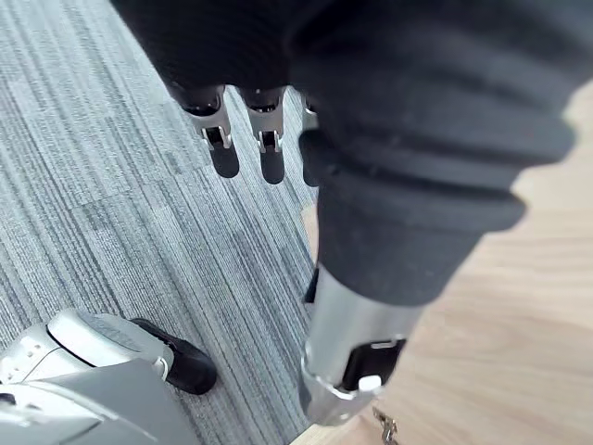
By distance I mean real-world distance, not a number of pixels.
What's the as-the-crow-flies distance from point <15, 261> to point <510, 291>? No need to be exact.
65cm
In this picture, how far from the camera is point <510, 291>? No need to be exact.
24cm
How far off is point <97, 65> from whoever took this picture? No need to be exact.
52cm
Depth to point <28, 215>, please. No need to be exact.
44cm
Which is the far one, point <463, 29> or point <15, 261>?
point <15, 261>
Distance of point <463, 29> relative to point <28, 215>? No need to be exact.
61cm
